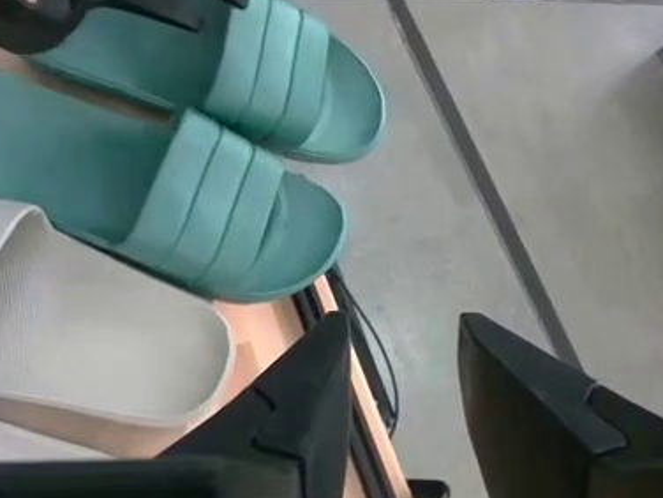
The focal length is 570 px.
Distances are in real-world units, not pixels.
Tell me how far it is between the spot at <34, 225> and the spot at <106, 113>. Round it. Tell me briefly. approx 0.09 metres
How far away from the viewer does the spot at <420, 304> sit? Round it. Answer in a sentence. The depth is 1.61 metres.
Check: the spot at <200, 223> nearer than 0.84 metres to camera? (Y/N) Y
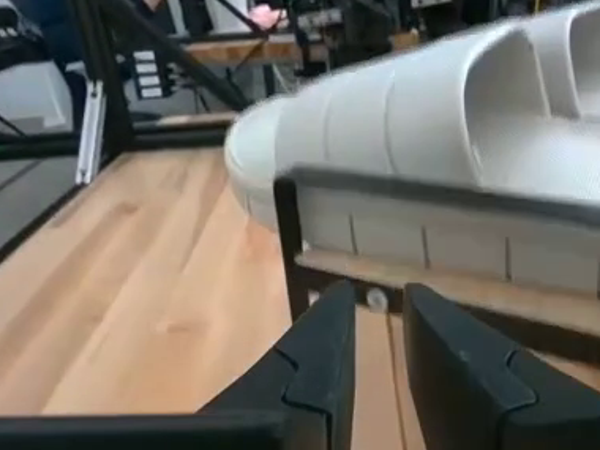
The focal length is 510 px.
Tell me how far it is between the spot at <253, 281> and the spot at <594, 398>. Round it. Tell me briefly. approx 0.40 metres
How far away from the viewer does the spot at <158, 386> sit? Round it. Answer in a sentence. The depth is 0.35 metres.
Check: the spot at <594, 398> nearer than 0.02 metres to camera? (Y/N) N
